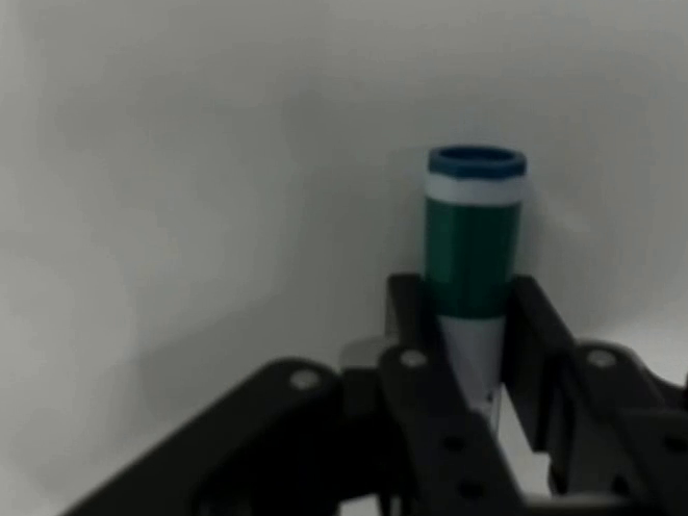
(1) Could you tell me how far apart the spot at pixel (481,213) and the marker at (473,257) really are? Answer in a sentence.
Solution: The real-world distance between the spot at pixel (481,213) and the marker at (473,257) is approximately 0.009 m.
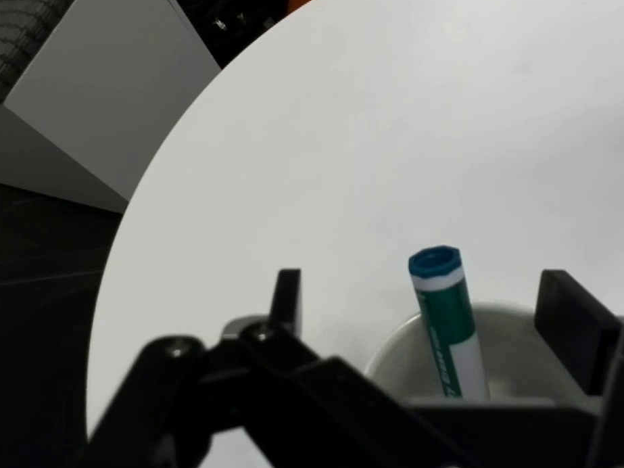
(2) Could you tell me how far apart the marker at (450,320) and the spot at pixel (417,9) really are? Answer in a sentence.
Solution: The real-world distance between the marker at (450,320) and the spot at pixel (417,9) is approximately 0.315 m.
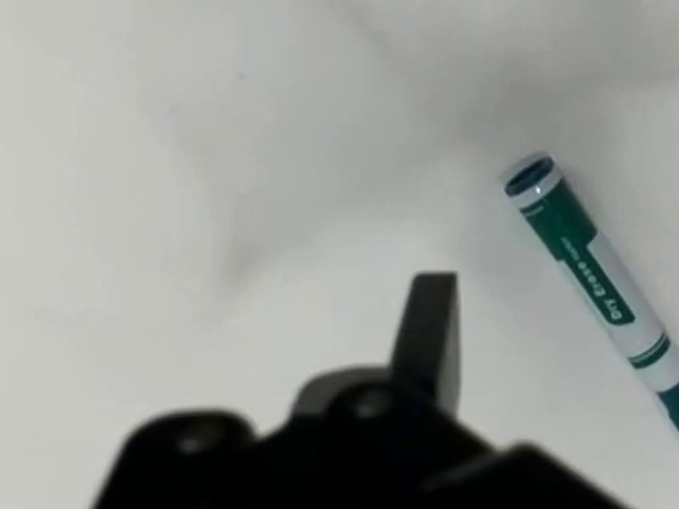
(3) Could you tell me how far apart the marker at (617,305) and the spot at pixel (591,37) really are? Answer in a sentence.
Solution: The real-world distance between the marker at (617,305) and the spot at pixel (591,37) is approximately 0.099 m.
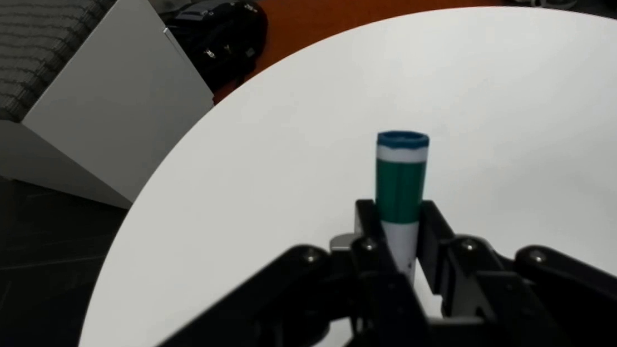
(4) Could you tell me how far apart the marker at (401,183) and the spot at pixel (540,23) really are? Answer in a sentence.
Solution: The real-world distance between the marker at (401,183) and the spot at pixel (540,23) is approximately 0.340 m.
